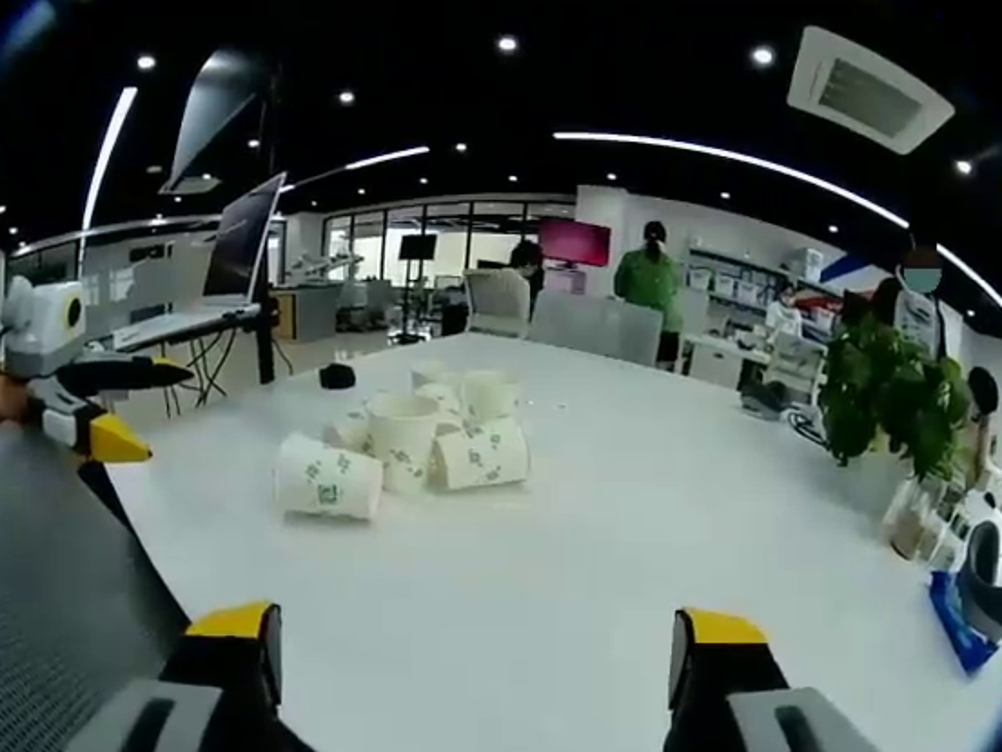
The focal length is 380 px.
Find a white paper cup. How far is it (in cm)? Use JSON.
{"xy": [405, 422], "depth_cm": 33.8}
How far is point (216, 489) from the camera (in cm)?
33.8
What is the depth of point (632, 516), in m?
0.359
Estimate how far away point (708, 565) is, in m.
0.286
